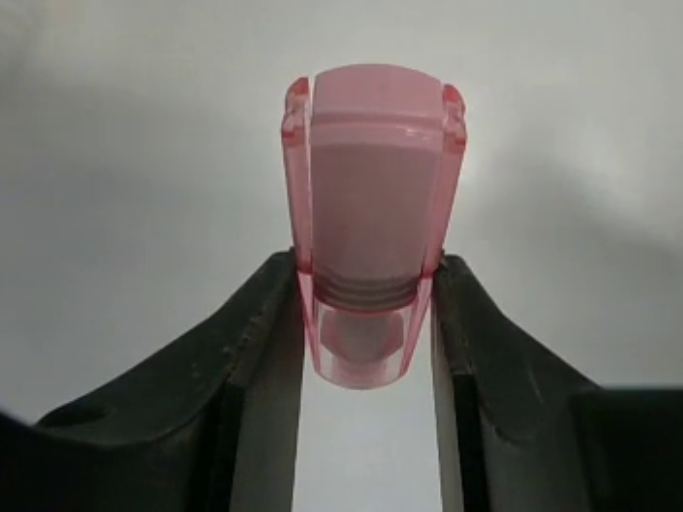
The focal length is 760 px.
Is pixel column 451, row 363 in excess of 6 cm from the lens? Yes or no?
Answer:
Yes
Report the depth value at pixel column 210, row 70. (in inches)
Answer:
10.7 in
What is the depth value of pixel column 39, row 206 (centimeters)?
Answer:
26.9 cm
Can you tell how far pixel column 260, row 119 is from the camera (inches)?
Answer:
10.9 in
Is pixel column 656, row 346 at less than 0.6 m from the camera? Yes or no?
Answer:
Yes
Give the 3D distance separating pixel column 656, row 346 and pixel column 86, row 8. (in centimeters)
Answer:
25.5 cm
